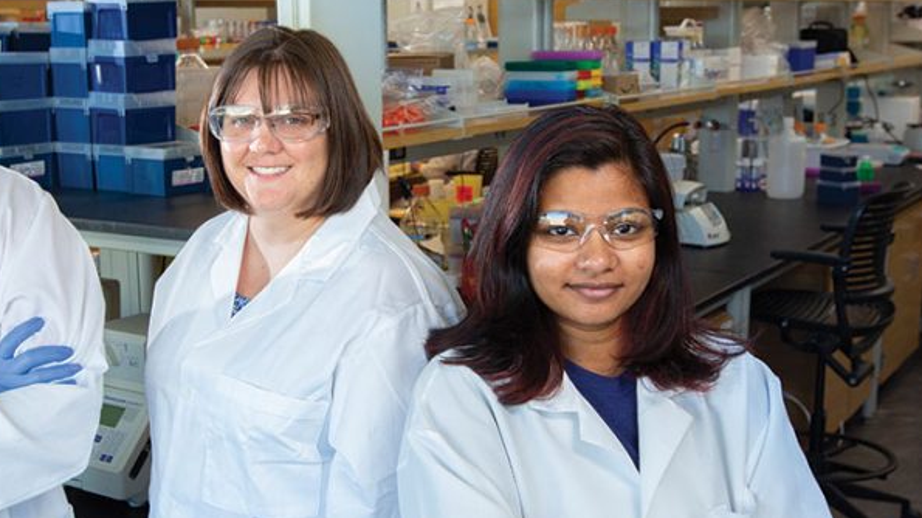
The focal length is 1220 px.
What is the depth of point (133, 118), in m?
2.53
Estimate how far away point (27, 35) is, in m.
2.60
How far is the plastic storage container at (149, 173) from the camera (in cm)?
254.3
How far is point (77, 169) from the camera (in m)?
2.64
